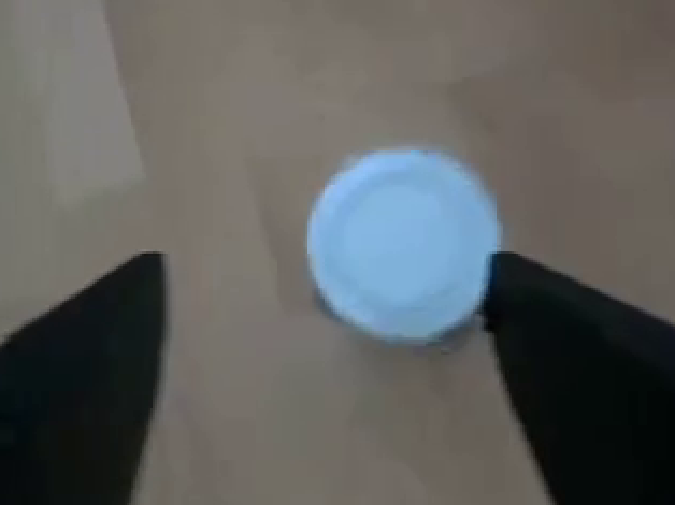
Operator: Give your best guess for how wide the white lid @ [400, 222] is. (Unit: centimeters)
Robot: 4.4
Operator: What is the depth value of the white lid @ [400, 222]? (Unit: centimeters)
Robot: 16.4
